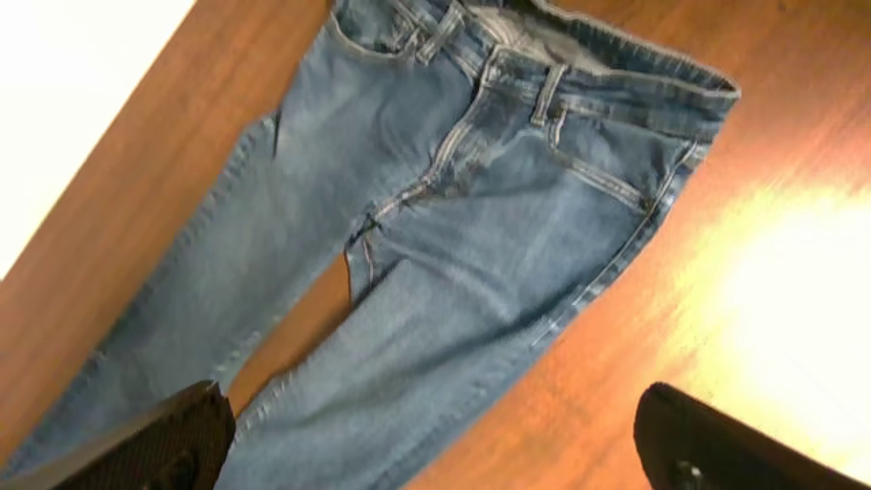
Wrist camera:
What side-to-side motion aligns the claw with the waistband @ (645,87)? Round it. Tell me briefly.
Probably 7 in to the right.
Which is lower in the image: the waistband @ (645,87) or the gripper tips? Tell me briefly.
The gripper tips are lower in the image.
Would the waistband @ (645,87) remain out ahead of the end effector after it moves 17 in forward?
no
